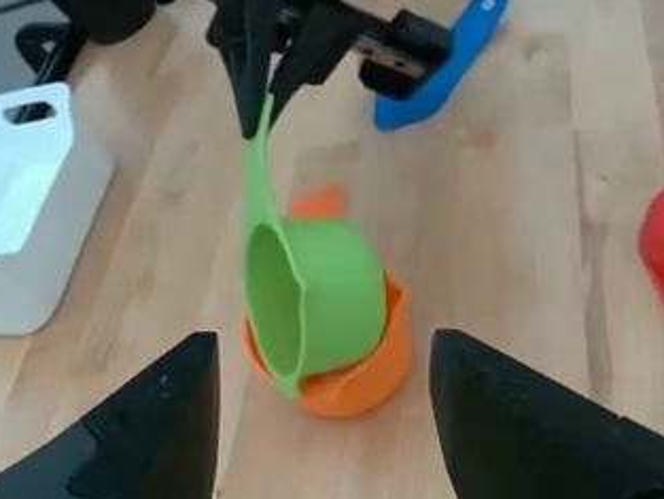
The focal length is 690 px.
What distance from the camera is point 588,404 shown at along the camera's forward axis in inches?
3.20

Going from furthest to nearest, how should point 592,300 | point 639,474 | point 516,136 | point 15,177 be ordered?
point 15,177 → point 516,136 → point 592,300 → point 639,474

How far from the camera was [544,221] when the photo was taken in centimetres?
40.7

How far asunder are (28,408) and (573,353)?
344mm

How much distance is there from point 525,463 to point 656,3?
1.599 ft

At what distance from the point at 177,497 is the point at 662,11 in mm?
498

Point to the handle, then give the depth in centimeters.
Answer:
(259, 160), 33.4 centimeters

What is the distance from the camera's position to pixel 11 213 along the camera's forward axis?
583 mm

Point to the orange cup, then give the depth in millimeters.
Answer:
(338, 379), 337 millimeters

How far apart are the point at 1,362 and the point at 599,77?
0.46 m

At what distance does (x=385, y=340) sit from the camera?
0.34 meters

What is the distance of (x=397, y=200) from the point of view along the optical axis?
0.45m

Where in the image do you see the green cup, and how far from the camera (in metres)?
[310, 296], 0.310 metres

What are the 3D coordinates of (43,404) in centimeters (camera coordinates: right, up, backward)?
(-19.6, -10.5, -44.7)

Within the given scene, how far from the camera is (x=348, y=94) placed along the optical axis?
534mm

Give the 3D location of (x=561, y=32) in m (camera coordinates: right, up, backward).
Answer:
(0.158, 0.151, -0.494)

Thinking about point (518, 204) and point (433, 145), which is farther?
point (433, 145)

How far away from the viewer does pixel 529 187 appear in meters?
0.42

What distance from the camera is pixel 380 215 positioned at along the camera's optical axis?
450mm

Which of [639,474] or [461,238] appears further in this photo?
[461,238]
